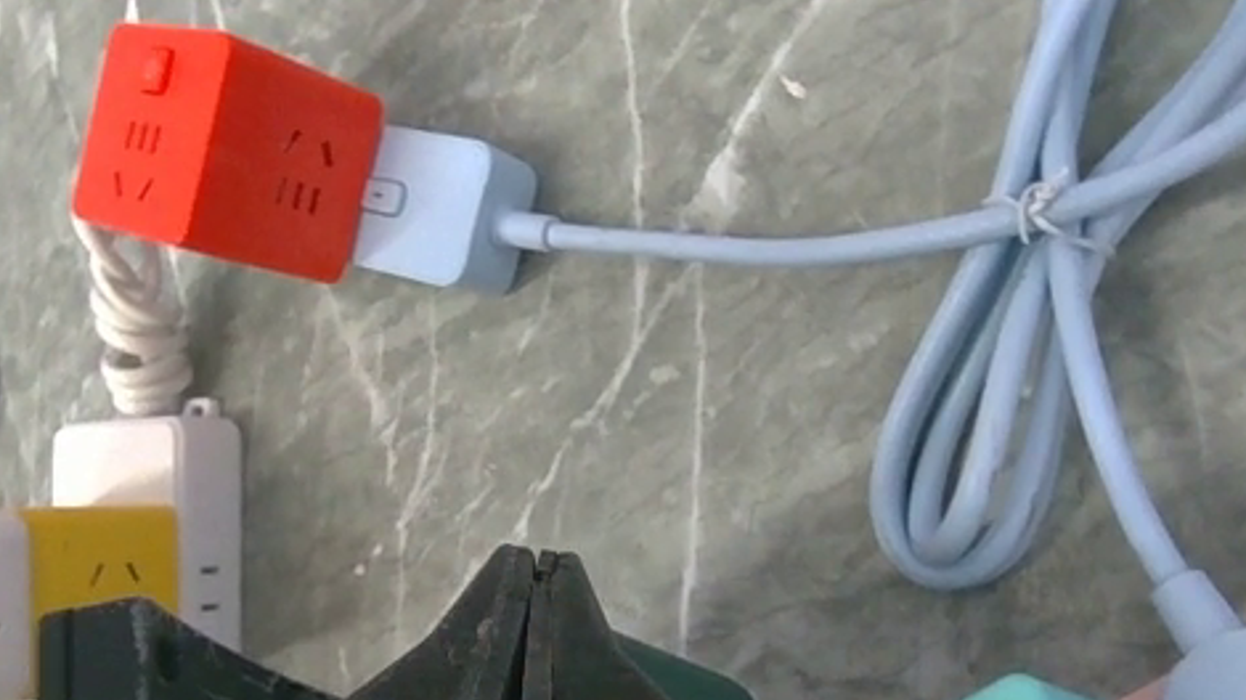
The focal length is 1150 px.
Is the width of the red cube adapter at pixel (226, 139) too great for fingers that open to 100 millimetres? (yes/no)
=> no
right or left: to end up in the horizontal centre of the frame, which way does the red cube adapter move?
=> right
